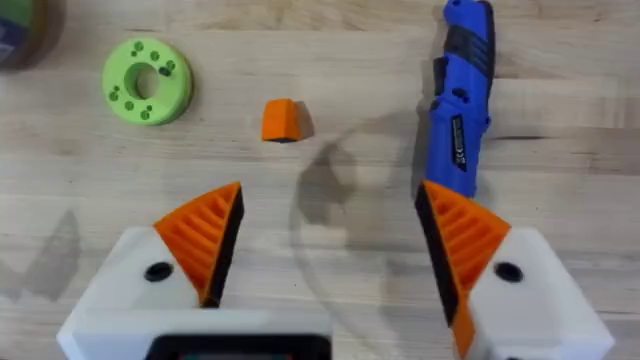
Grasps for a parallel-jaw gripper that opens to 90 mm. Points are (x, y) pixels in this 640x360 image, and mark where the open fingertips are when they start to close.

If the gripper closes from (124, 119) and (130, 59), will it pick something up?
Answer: No

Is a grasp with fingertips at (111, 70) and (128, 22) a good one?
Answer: No

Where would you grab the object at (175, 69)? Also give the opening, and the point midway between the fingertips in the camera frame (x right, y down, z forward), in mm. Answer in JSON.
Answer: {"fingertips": [[151, 83], [165, 33]], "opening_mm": 53, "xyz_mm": [-172, -120, 380]}

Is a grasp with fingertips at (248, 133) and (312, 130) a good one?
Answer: Yes

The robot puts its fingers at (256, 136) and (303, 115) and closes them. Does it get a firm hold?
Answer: Yes

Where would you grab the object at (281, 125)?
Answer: [[254, 123], [303, 117]]

